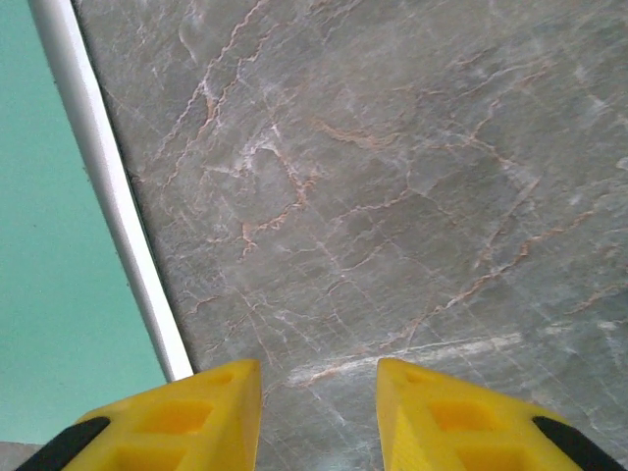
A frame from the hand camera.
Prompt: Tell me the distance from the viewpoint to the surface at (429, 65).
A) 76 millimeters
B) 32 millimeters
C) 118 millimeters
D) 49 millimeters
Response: C)

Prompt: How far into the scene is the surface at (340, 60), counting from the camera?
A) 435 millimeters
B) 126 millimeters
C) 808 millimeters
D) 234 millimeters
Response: B)

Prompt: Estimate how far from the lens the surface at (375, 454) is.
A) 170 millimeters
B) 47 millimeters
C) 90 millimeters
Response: A)

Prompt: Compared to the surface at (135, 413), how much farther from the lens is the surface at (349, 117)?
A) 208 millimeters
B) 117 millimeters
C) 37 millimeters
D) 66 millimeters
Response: D)

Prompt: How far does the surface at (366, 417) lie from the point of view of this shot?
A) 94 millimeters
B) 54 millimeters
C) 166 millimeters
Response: C)

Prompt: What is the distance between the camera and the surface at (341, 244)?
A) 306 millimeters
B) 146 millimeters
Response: B)

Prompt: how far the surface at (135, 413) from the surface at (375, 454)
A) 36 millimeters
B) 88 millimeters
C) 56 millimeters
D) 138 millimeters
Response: D)

